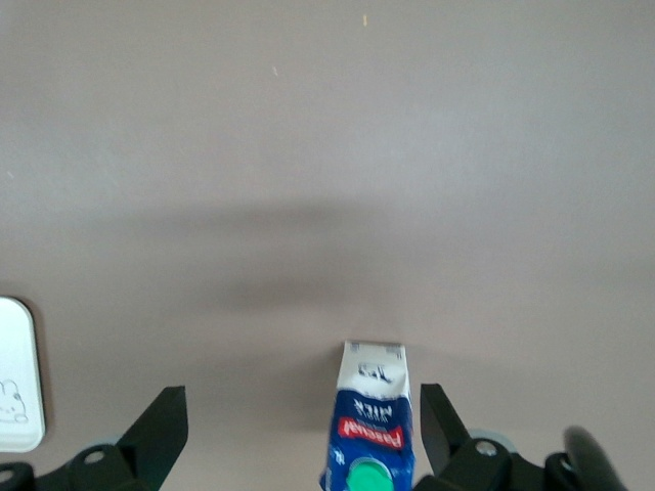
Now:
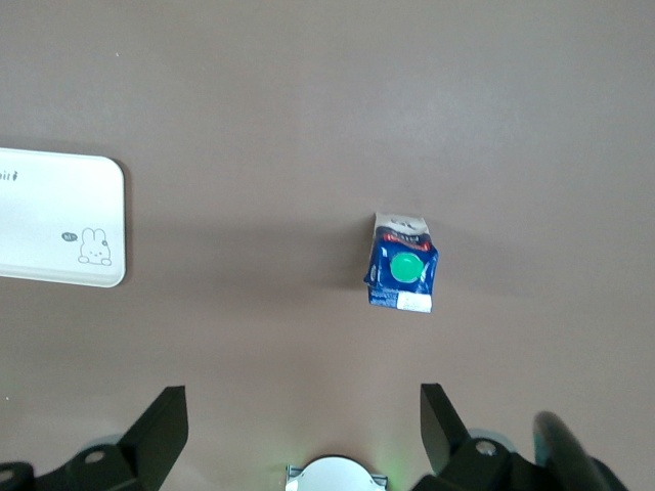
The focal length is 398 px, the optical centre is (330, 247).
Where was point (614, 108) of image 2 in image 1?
[632, 196]
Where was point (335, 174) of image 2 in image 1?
[288, 298]
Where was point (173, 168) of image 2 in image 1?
[91, 302]
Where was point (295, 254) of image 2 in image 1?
[249, 395]
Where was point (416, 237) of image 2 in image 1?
[388, 408]
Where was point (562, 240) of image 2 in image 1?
[581, 359]
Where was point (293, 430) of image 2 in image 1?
out of view
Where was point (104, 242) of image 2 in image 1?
[17, 396]
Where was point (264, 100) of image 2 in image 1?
[192, 216]
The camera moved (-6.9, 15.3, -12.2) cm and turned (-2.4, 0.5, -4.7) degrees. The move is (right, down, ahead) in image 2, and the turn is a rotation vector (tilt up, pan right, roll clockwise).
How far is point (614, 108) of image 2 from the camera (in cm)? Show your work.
Match in image 1: (632, 196)
Lens distortion: small
With the camera's turn undone = (632, 196) rotated by (2.4, -0.5, 4.7) degrees = (632, 204)
Disparity in y = 204 − 108 = 96 px
Pixels from centre = 204 − 247 = -43 px
Depth = (focal length × move down − pixels from centre × move ahead) / disparity = (398 × 15.3 − (-43) × (-12.2)) / 96 = (6089.4 − 524.6) / 96 = 5564.8 / 96 = 58.0 cm
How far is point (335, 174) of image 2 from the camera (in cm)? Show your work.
Match in image 1: (288, 298)
Lens distortion: small
With the camera's turn undone = (288, 298) rotated by (2.4, -0.5, 4.7) degrees = (281, 277)
Disparity in y = 277 − 174 = 103 px
Pixels from centre = 277 − 247 = 30 px
Depth = (focal length × move down − pixels from centre × move ahead) / disparity = (398 × 15.3 − 30 × (-12.2)) / 103 = (6089.4 − (-366)) / 103 = 6455.4 / 103 = 62.7 cm
